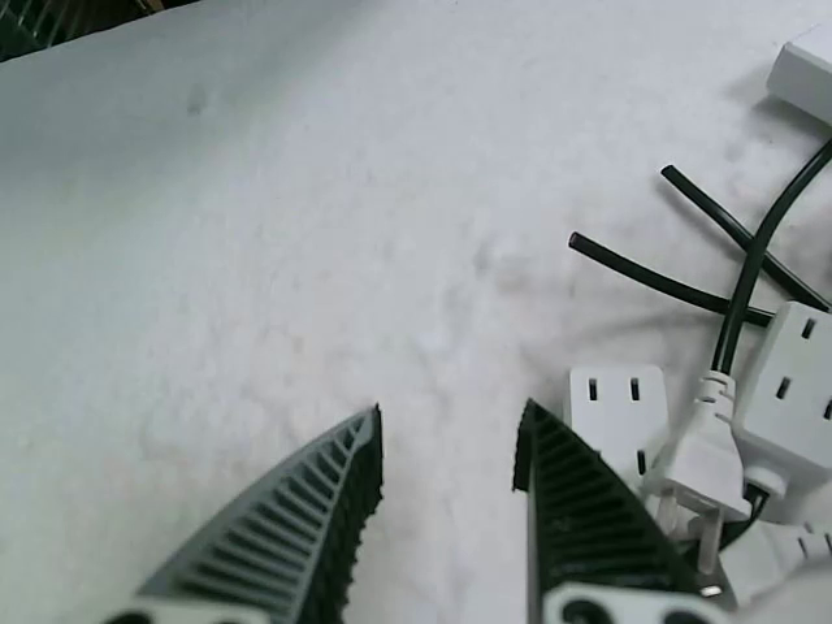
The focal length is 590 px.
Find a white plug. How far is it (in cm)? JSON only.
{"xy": [770, 551], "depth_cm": 14.9}
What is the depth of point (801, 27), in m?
0.221
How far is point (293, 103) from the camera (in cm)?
26.8
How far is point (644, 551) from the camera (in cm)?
8.6
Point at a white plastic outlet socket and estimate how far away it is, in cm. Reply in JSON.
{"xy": [781, 425], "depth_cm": 14.4}
